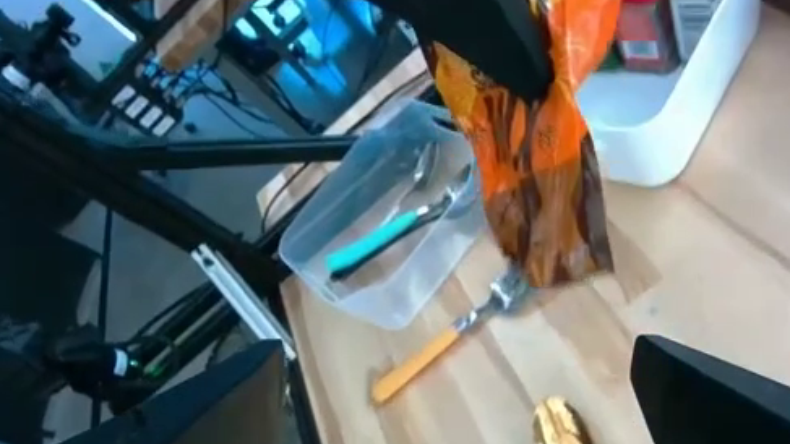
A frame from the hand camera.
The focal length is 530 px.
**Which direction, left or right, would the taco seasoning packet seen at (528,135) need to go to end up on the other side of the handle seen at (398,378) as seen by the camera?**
left

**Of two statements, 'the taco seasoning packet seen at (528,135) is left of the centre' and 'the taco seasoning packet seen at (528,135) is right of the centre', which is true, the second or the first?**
the second

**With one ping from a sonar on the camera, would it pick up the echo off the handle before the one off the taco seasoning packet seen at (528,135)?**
no

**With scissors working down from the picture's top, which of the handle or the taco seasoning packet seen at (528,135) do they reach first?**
the taco seasoning packet

